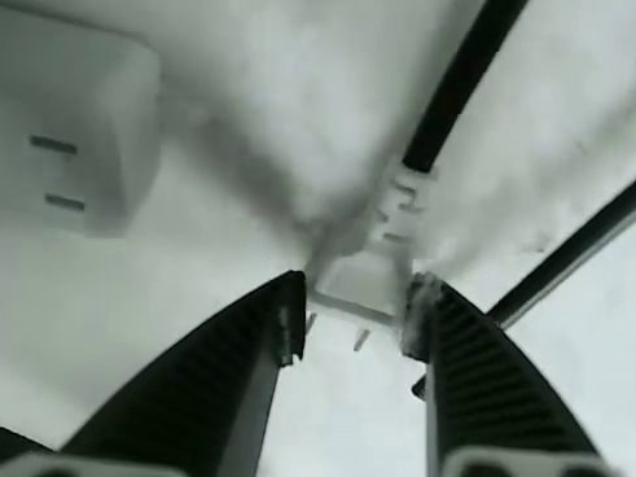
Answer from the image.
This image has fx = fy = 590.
How far does the camera sit from the point at (192, 259)? about 14.1 cm
How much further from the camera does the white two-prong plug @ (369, 272) appear to be than the white outlet block @ (23, 126)? about 3.1 cm
which one closer to camera, the point at (171, 218) or the point at (373, 475)? the point at (171, 218)
Tell me the distance from the viewpoint to the point at (501, 53). about 9.1 cm
